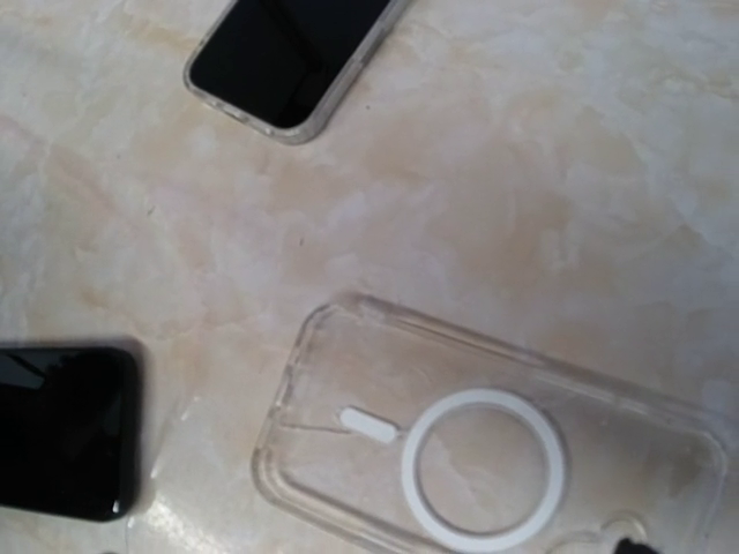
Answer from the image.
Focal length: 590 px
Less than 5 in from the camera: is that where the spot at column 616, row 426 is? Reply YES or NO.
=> NO
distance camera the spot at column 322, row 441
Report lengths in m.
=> It's roughly 0.207 m from the lens.
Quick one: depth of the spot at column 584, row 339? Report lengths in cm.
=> Its depth is about 19.2 cm.
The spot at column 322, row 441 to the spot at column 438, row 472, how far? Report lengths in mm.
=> Best guess: 43 mm.
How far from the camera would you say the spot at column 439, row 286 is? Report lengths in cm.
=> 20.9 cm, roughly.
